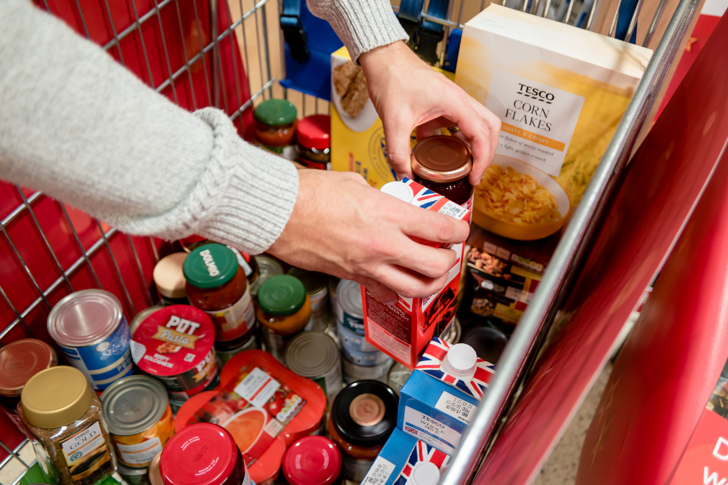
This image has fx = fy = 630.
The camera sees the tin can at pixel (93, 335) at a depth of 25.4 inches.
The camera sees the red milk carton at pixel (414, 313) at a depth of 21.2 inches.
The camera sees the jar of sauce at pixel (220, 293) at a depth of 28.6 inches.
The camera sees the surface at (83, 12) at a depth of 24.5 inches.
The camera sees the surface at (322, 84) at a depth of 32.7 inches.
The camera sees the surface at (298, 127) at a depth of 32.6 inches.
